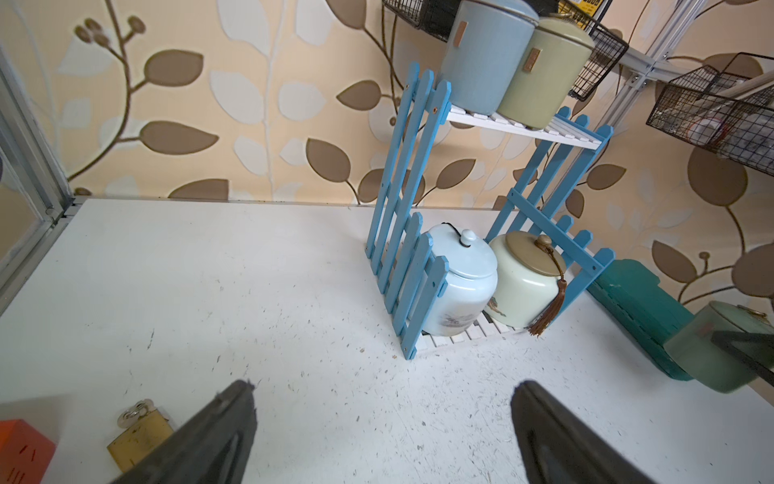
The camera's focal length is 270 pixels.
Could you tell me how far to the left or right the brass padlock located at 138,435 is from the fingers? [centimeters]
left 21.5 centimeters
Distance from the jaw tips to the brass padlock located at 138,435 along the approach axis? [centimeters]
7.5 centimeters
